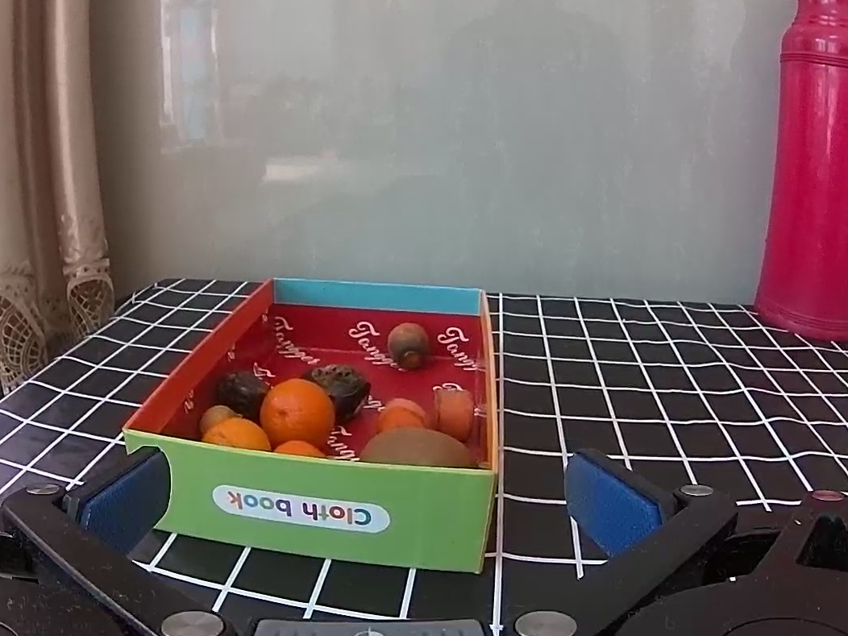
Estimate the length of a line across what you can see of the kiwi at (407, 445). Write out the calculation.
True size ~ 4.8 cm
Endpoints: (367, 443), (468, 449)
Size in the image = sqrt((468 - 367)**2 + (449 - 443)**2) = 101 px
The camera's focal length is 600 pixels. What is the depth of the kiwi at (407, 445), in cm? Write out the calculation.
Depth = focal length * true size / size in the image = 600 * 4.8 / 101 = 28.5 cm
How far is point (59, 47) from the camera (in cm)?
57.0
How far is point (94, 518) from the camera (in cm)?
9.3
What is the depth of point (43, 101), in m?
0.600
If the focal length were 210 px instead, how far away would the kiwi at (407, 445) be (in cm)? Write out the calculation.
Depth = focal length * true size / size in the image = 210 * 4.8 / 101 = 10.0 cm
